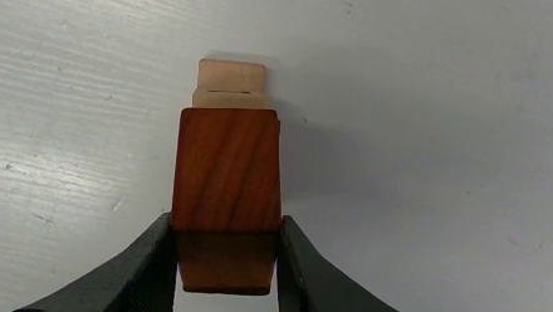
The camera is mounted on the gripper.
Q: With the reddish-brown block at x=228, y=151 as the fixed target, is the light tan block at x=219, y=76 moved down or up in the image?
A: down
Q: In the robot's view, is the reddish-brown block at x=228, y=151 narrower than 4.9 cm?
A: yes
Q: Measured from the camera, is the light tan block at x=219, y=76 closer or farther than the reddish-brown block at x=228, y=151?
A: farther
